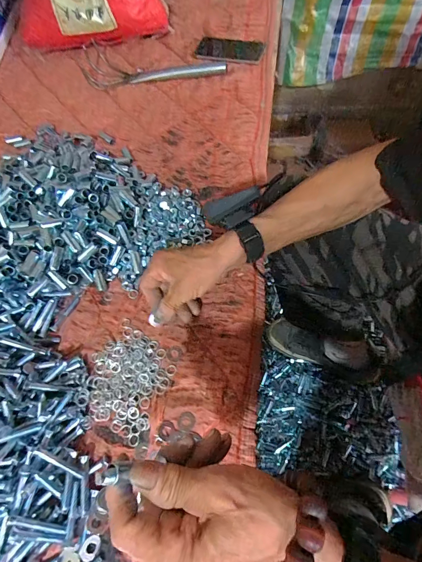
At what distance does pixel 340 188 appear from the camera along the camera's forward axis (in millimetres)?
394

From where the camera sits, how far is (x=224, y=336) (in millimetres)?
452

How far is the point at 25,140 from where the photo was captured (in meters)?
0.630

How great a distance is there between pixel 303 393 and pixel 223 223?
54.7cm

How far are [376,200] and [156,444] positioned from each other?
389 mm

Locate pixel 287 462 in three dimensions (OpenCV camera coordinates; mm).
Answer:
(169, 399, 735)

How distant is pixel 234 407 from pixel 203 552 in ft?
0.679

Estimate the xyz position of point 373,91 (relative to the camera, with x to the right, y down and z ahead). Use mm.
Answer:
(527, -616, 1084)

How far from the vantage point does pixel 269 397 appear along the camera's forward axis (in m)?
0.807

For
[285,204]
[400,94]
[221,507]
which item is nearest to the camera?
[221,507]

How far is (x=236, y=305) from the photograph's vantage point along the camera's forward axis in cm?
47.5

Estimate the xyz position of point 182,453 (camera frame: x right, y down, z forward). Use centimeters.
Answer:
(-2.2, 13.4, 25.8)

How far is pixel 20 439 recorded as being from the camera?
1.189 ft

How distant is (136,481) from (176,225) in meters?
0.373

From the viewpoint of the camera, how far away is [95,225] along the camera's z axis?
1.584 ft

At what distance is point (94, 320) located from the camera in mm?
467

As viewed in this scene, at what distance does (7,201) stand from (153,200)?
0.219 m

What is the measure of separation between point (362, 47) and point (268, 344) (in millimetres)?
890

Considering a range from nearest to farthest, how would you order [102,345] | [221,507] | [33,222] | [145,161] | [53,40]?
1. [221,507]
2. [102,345]
3. [33,222]
4. [145,161]
5. [53,40]

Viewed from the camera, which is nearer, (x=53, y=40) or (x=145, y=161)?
(x=145, y=161)

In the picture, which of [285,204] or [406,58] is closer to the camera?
[285,204]

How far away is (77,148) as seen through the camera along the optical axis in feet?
1.926

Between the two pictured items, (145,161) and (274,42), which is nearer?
(145,161)
